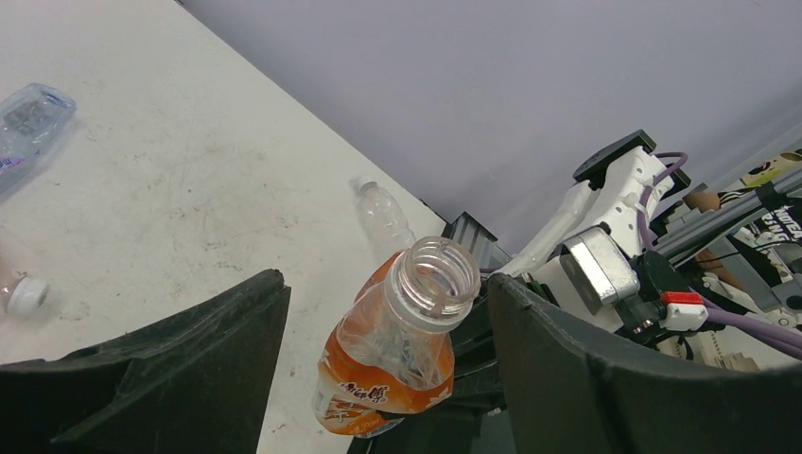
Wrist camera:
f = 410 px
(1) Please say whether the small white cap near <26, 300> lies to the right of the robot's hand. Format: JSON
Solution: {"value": false}
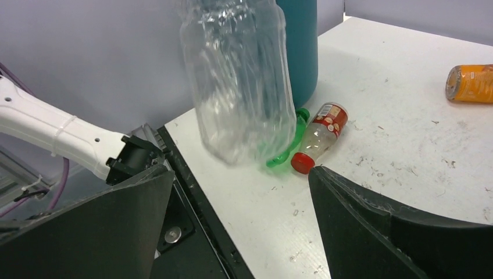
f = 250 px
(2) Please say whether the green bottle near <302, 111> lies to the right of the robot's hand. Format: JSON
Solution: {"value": true}
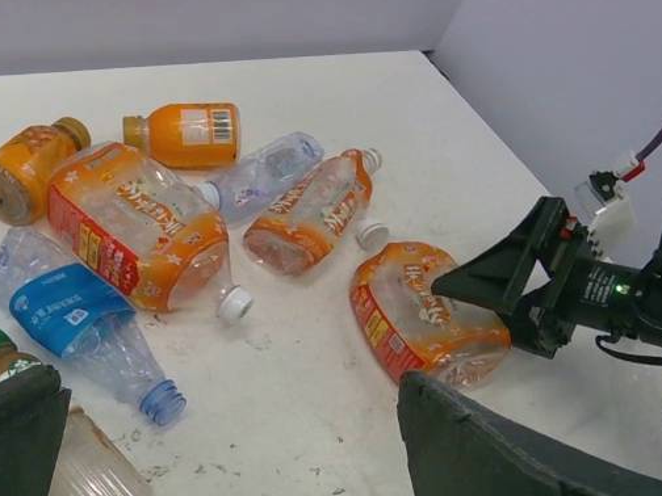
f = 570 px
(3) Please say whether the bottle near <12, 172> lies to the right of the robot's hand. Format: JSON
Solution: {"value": false}
